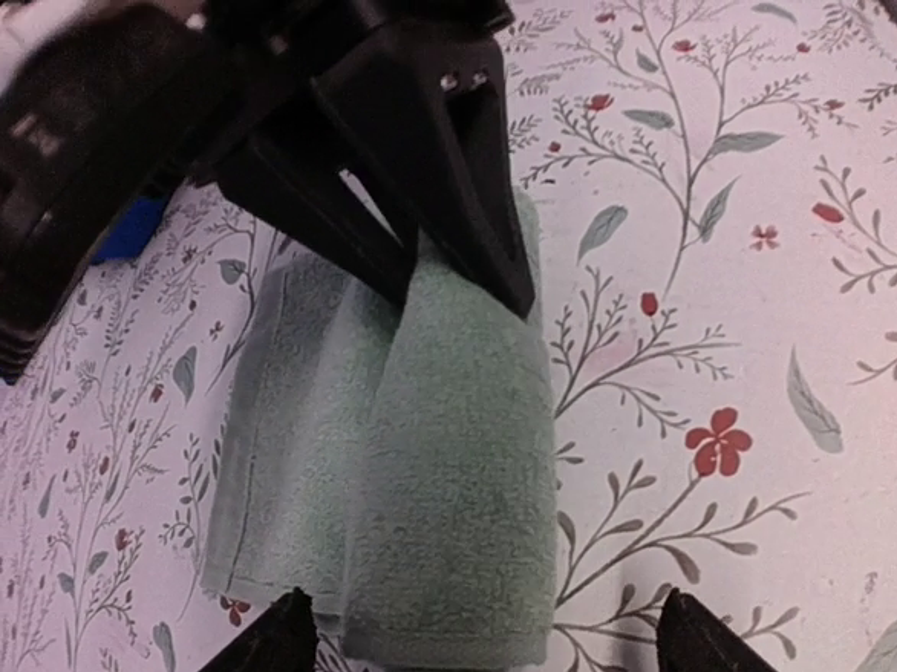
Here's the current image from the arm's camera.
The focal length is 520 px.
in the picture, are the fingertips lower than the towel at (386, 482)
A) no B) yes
B

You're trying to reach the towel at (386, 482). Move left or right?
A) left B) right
A

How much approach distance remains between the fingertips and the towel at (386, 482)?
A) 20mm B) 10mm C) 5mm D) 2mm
A

